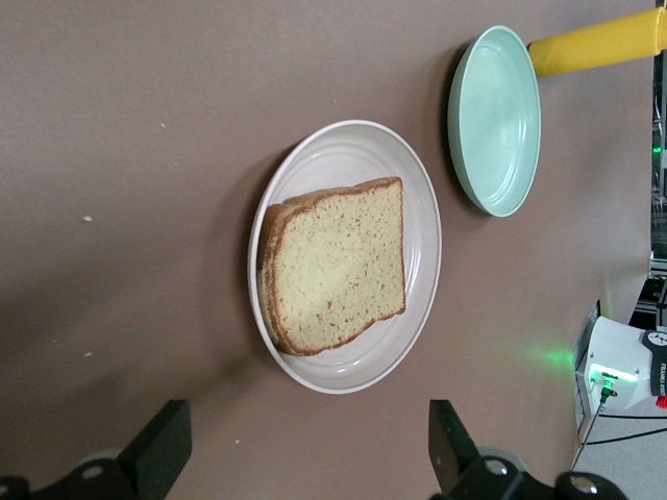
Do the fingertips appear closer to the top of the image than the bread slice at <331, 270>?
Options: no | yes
no
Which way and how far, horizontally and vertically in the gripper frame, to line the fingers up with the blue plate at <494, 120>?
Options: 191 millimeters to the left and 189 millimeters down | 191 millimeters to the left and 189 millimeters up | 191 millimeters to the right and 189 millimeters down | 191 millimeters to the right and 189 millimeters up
191 millimeters to the right and 189 millimeters up
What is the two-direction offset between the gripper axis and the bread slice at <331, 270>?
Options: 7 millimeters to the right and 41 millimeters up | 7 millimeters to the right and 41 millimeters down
7 millimeters to the right and 41 millimeters up
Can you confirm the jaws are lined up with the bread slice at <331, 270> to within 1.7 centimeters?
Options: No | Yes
No
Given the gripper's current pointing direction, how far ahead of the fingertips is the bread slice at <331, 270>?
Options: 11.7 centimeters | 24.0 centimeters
11.7 centimeters
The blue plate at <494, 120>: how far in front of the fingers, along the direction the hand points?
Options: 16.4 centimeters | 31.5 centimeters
31.5 centimeters
